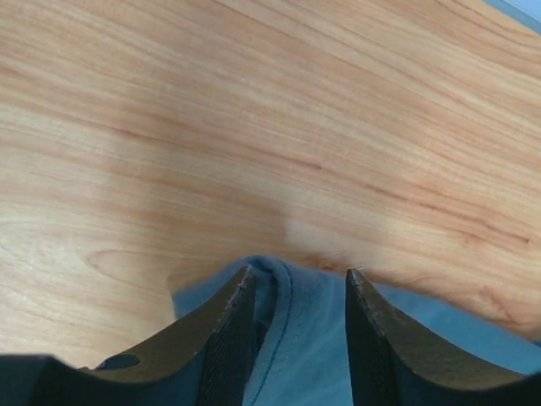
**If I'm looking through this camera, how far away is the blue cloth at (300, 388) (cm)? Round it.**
18 cm

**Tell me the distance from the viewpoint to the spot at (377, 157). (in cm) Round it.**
19 cm

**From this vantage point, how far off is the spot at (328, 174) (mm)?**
181 mm

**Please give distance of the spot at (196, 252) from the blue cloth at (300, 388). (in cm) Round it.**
7 cm

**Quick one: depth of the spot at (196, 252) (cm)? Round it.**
17 cm

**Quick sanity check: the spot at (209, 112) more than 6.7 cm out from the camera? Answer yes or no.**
Yes

